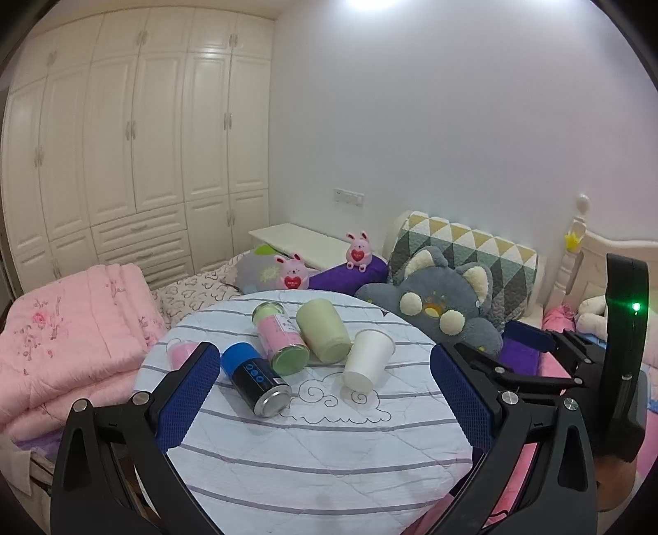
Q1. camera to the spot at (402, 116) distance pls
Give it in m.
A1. Roughly 1.126 m

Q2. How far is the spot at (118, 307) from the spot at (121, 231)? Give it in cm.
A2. Roughly 96.8 cm

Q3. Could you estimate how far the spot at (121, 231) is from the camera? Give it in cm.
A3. Roughly 139.0 cm

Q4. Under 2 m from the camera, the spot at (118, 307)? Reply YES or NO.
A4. YES

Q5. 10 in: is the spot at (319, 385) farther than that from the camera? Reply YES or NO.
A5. YES

